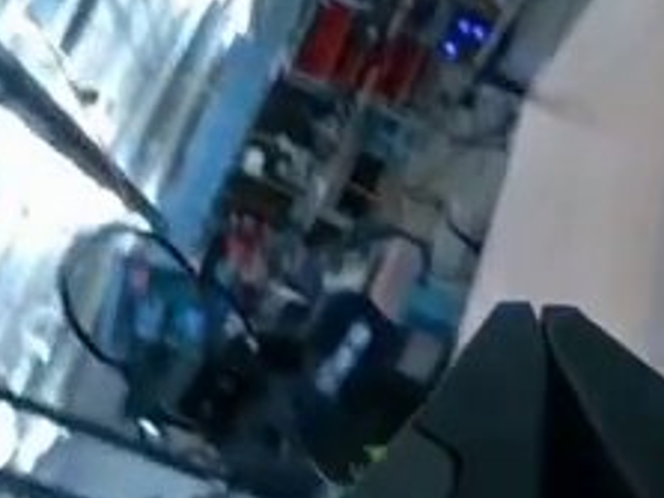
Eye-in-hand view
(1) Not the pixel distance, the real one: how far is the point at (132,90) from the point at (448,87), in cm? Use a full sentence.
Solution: In the real scene, the point at (132,90) and the point at (448,87) are separated by 153.8 centimetres, point to point.
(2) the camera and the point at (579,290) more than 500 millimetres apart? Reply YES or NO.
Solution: NO.
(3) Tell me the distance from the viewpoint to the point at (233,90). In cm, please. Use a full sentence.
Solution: The camera sees the point at (233,90) at a depth of 480.9 centimetres.
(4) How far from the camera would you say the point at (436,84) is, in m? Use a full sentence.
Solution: The point at (436,84) sits 4.813 metres from the camera.
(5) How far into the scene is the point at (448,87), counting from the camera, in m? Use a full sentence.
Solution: Looking through the camera, the point at (448,87) is about 4.813 metres away.
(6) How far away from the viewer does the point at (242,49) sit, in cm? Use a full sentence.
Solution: The depth of the point at (242,49) is 482.5 centimetres.
